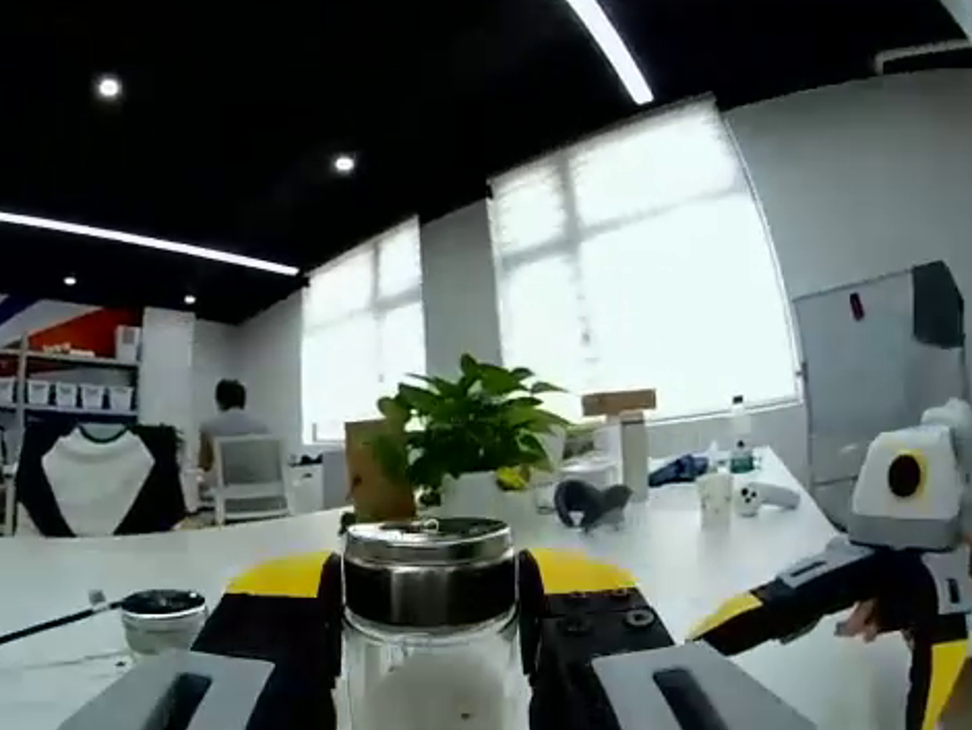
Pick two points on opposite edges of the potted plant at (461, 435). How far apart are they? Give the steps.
Actual size ≈ 37.0 cm
Edges: (384, 417), (549, 457)
Apparent size = √((549 - 384)² + (457 - 417)²) = 170 px
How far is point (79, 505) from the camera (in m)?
0.720
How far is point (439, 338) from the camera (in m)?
3.074
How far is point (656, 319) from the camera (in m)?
2.109
